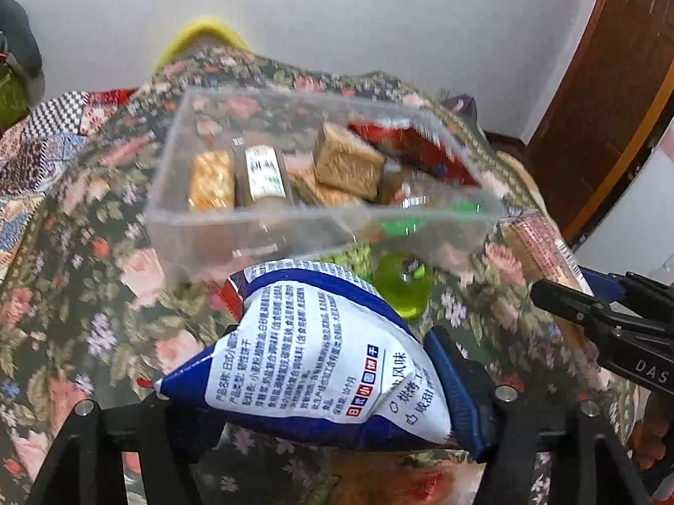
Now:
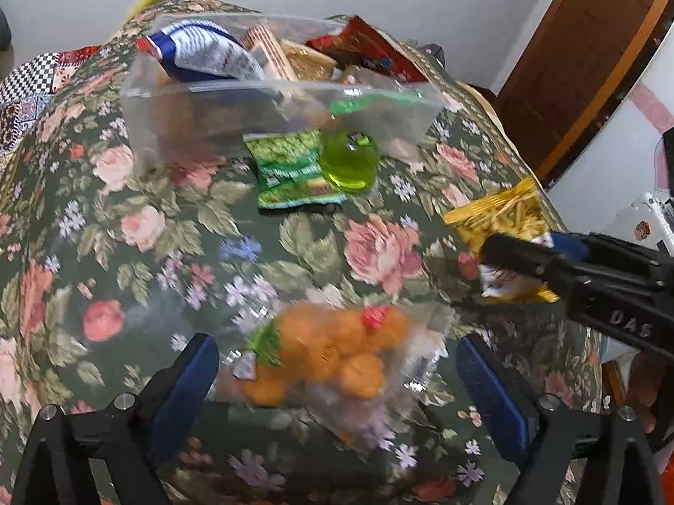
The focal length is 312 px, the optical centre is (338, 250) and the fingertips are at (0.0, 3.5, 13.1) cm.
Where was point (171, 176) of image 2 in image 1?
[209, 297]
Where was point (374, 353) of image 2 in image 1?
out of view
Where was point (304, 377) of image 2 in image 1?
out of view
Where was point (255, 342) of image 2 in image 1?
out of view
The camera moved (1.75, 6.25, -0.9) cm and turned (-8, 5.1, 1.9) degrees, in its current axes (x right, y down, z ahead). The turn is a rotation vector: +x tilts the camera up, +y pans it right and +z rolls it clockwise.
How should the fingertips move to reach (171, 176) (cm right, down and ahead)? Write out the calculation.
In image 1: (209, 297)
Lens distortion: too large to triangulate
Estimated depth ≈ 20.3 cm
Right of the camera ≈ -12.4 cm
Down from the camera ≈ -5.4 cm
Offset = (right, down, depth) − fingertips = (-12.4, -5.4, 20.3) − (0.0, 3.5, 13.1) = (-12.4, -8.9, 7.2) cm
Between the fingers? no
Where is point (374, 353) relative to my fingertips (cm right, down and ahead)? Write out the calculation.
In image 1: out of view, so can't triangulate
Estimated depth ≈ 12.5 cm
Right of the camera ≈ 1.5 cm
Down from the camera ≈ 4.4 cm
Offset = (right, down, depth) − fingertips = (1.5, 4.4, 12.5) − (0.0, 3.5, 13.1) = (1.5, 0.9, -0.6) cm
Between the fingers? yes
